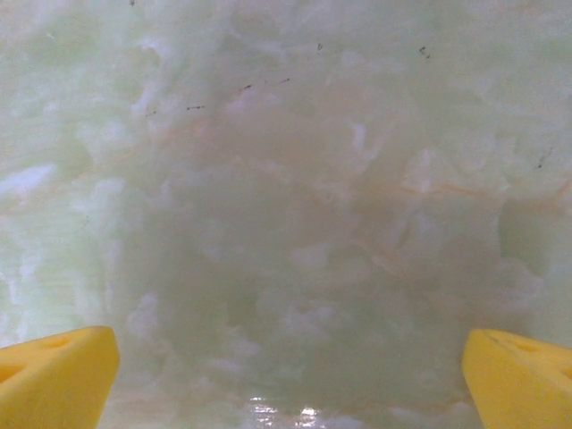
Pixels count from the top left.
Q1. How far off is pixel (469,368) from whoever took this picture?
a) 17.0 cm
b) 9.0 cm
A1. b)

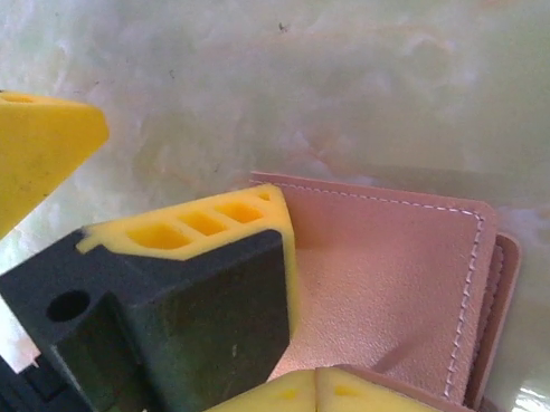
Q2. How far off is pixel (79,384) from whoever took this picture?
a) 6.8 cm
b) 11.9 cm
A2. a)

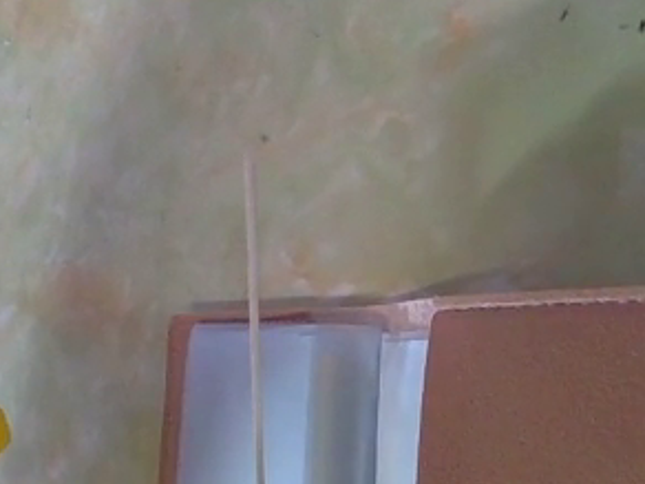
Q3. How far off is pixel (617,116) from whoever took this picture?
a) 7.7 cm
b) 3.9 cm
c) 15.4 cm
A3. c)

